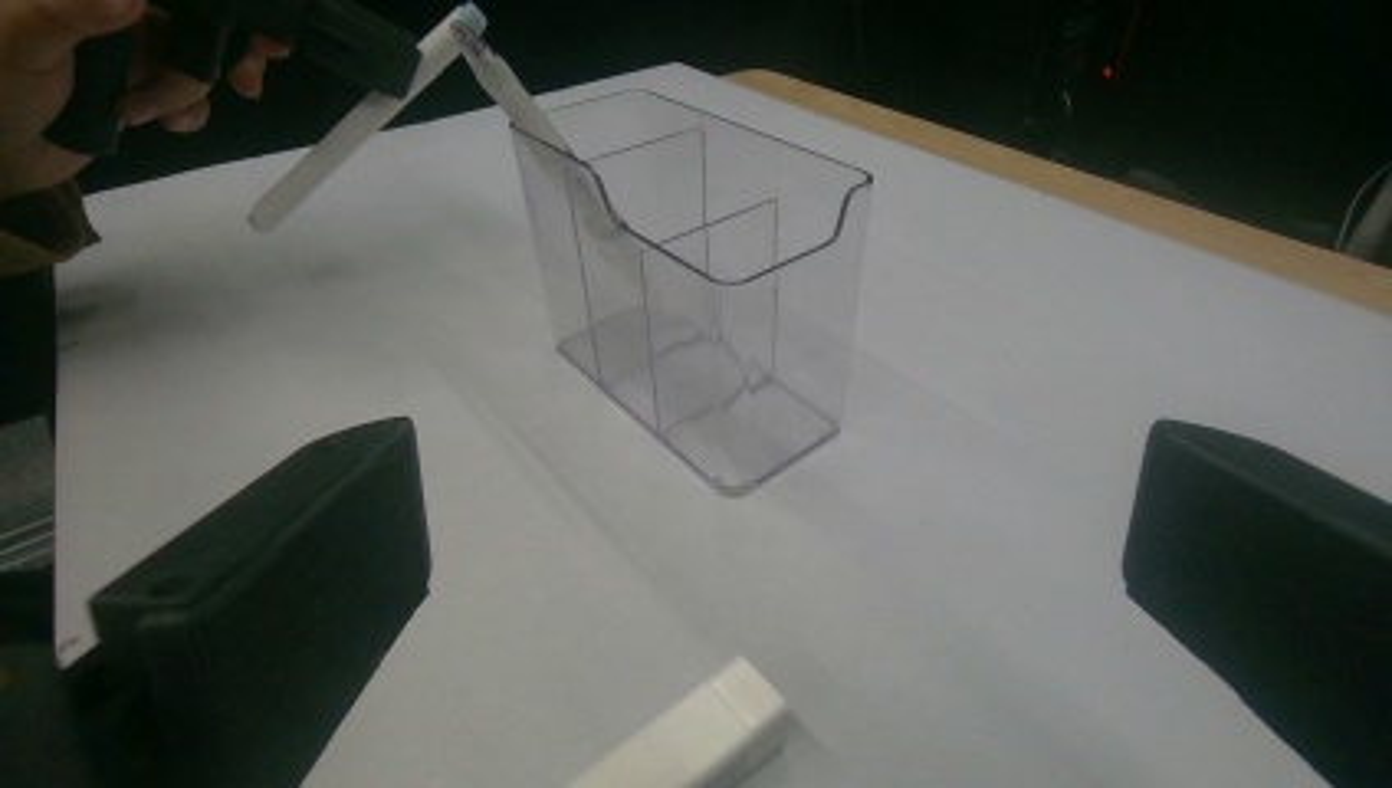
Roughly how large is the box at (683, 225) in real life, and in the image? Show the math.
Actual size ≈ 12.2 cm
Opposite edges: (656, 434), (699, 112)
Apparent size = sqrt((699 - 656)^2 + (434 - 112)^2) = 325 px
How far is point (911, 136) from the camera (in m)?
0.555
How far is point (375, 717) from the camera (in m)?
0.192
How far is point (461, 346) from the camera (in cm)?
32.8
